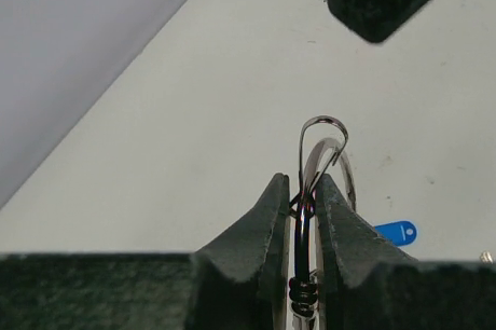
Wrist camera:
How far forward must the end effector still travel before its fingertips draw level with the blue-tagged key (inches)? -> Approximately 3.6 in.
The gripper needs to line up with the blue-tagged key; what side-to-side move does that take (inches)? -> Right 3.3 in.
